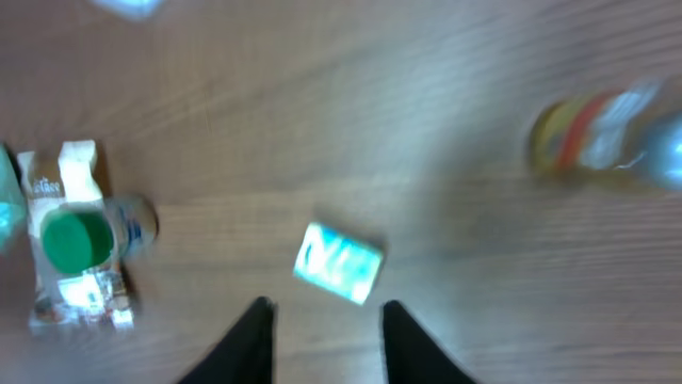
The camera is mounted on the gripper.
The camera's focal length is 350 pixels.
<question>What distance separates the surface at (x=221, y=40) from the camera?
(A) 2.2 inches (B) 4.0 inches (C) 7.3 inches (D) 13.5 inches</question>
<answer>(D) 13.5 inches</answer>
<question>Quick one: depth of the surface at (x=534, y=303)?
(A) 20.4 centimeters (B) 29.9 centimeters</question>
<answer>(B) 29.9 centimeters</answer>
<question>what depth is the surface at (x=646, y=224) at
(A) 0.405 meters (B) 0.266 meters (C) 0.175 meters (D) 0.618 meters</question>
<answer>(B) 0.266 meters</answer>
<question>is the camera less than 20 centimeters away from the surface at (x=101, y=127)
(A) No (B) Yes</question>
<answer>(A) No</answer>
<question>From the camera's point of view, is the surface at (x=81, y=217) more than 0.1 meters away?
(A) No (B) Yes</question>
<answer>(B) Yes</answer>
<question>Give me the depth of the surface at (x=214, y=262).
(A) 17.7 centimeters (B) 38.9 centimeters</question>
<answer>(B) 38.9 centimeters</answer>
